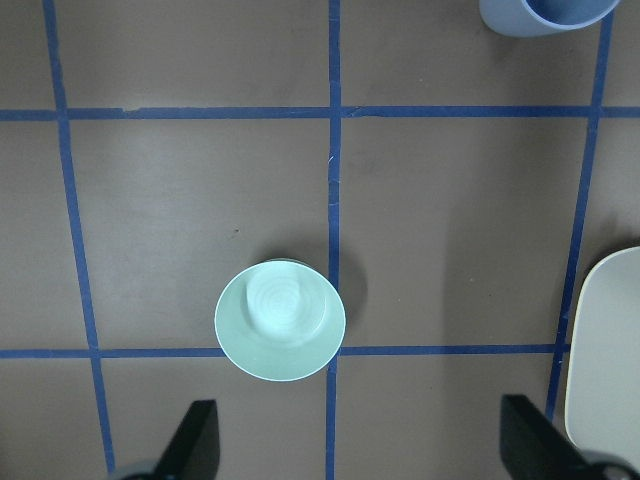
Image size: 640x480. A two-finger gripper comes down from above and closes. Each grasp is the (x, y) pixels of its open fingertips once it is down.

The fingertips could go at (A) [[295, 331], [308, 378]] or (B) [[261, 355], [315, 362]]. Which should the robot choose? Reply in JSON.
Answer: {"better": "A", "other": "finger_hits_object"}

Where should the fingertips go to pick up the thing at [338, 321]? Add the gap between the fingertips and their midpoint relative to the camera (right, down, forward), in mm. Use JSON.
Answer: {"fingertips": [[317, 317], [352, 323]], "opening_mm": 35, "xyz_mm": [9, 82, 453]}

